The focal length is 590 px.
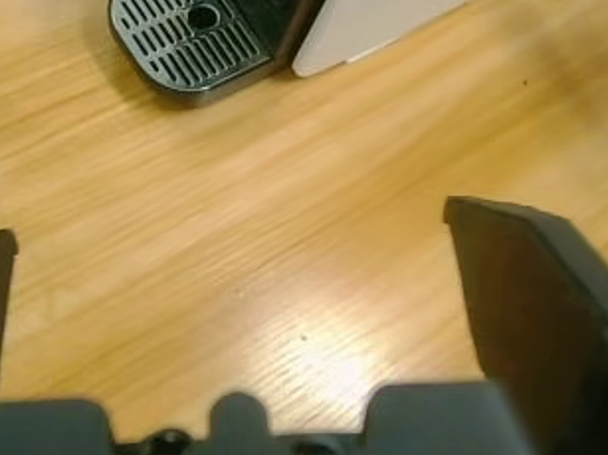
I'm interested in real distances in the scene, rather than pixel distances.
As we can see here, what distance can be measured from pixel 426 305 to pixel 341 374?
0.241ft

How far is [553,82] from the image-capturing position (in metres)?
0.475

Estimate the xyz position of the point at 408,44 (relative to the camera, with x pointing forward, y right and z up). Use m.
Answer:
(0.439, 0.072, 0.128)

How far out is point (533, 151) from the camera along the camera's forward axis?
445mm

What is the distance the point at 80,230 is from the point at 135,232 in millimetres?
30

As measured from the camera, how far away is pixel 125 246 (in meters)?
0.318

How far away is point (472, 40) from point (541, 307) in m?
0.404

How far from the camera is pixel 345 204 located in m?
0.377

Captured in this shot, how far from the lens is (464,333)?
0.374 meters

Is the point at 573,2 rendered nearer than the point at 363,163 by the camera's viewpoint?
No

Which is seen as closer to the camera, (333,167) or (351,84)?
(333,167)

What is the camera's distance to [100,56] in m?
0.351

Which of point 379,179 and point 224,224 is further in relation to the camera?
point 379,179

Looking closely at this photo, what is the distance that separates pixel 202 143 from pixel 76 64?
88 mm

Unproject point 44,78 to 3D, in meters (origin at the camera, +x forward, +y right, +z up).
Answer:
(0.334, -0.151, 0.088)

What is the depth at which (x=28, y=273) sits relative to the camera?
0.294 m

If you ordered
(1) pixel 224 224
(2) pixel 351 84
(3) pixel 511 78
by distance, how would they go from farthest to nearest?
(3) pixel 511 78 → (2) pixel 351 84 → (1) pixel 224 224

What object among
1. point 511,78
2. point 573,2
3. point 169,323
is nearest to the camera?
point 169,323

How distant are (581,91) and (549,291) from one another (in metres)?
0.437

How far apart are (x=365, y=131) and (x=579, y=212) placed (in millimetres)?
164

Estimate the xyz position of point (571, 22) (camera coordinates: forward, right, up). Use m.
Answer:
(0.503, 0.205, 0.157)

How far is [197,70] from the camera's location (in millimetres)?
342

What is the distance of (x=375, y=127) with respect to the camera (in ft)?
1.327
